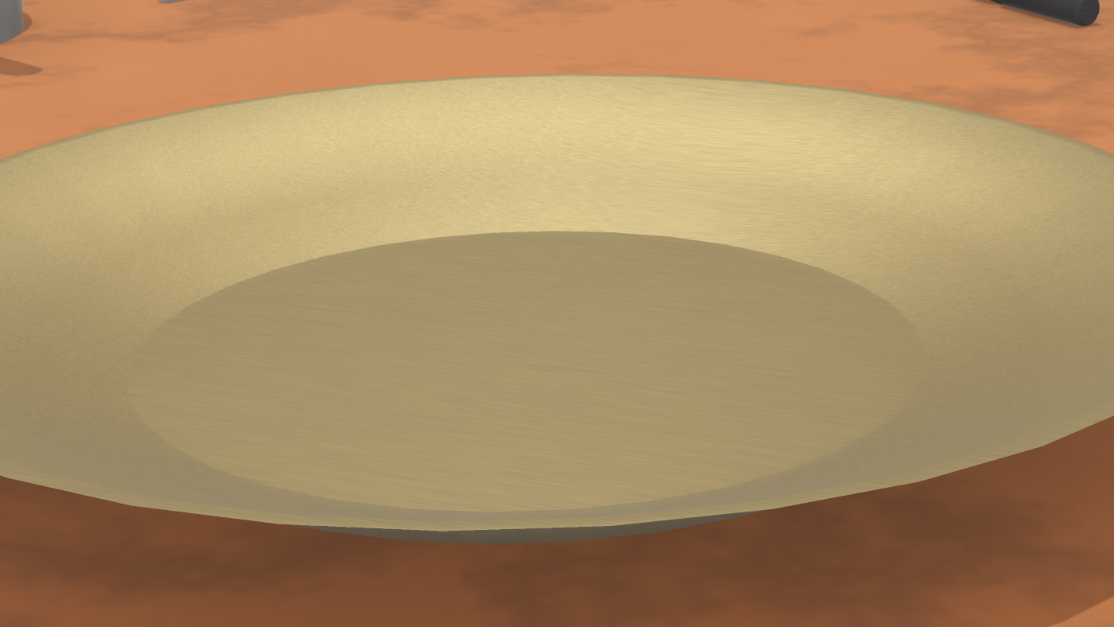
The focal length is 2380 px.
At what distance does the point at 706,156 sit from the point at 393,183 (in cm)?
6.7

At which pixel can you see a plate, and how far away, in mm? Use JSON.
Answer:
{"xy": [547, 303], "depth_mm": 452}

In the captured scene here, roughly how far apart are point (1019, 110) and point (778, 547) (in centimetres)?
26.7

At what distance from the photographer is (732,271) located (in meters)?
0.468

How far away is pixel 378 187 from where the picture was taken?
0.507m

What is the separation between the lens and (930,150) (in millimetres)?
490

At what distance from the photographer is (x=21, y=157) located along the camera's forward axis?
482mm

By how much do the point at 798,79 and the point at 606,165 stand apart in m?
0.132

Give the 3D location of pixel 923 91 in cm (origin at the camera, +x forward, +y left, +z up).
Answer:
(61.6, -9.5, 5.8)

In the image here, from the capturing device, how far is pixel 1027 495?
0.372 metres

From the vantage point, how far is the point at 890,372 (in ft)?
1.355

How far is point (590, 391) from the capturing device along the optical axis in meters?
0.408

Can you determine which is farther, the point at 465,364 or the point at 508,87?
the point at 508,87

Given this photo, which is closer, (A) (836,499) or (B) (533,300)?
(A) (836,499)

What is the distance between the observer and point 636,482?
1.216 ft

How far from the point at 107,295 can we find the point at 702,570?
0.153 metres

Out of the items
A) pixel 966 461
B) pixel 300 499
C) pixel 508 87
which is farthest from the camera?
pixel 508 87

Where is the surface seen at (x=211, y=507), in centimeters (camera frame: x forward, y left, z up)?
(31.4, 4.6, -2.6)
